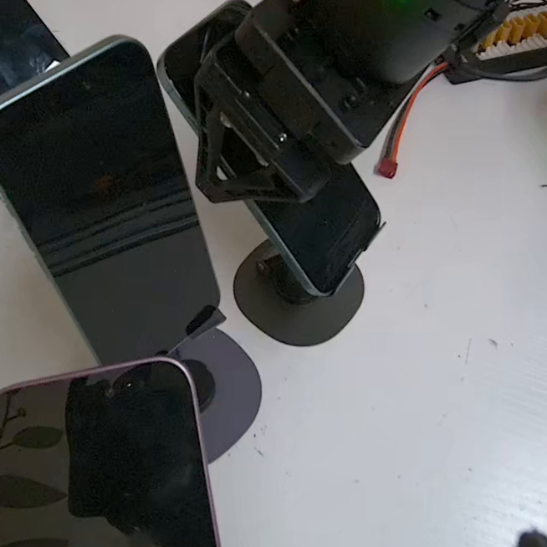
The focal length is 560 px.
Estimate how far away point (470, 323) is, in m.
0.350
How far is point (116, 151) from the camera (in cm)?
21.9
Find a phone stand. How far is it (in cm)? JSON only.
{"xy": [298, 318], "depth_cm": 35.3}
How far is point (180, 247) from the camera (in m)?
0.263
